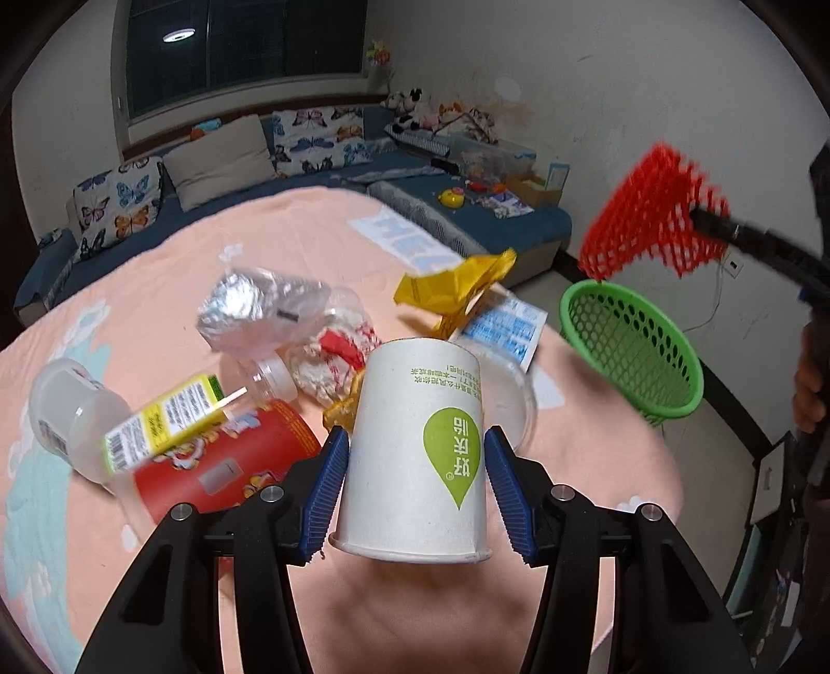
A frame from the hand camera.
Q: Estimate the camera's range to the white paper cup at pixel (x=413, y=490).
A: 9 centimeters
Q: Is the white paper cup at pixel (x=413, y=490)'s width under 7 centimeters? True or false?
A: True
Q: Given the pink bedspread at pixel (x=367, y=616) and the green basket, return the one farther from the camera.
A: The green basket
